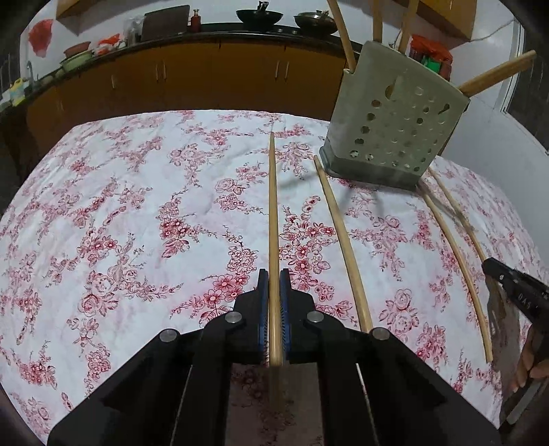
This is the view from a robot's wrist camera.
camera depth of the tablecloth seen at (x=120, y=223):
13.9 centimetres
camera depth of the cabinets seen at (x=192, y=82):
104.0 centimetres
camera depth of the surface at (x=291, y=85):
110.7 centimetres
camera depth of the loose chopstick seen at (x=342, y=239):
16.0 centimetres
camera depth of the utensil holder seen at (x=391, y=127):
16.4 centimetres
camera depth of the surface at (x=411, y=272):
14.8 centimetres
